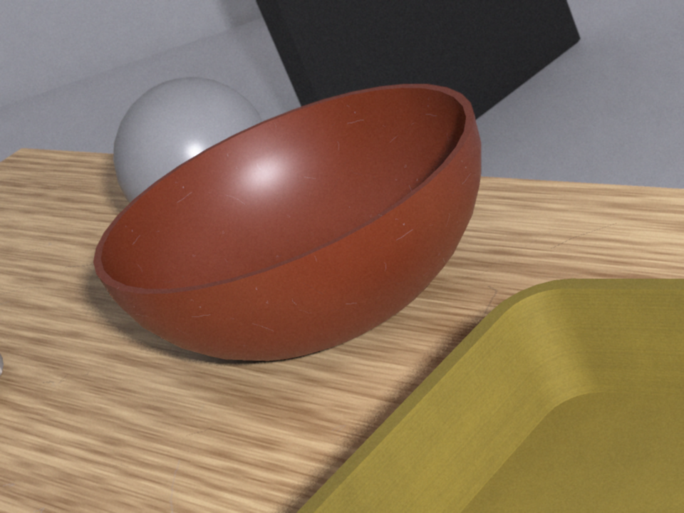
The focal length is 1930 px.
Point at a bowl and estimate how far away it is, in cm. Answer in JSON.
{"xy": [293, 211], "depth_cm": 75.5}
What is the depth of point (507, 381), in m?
0.564
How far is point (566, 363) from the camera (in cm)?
57.6
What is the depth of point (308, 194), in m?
0.756
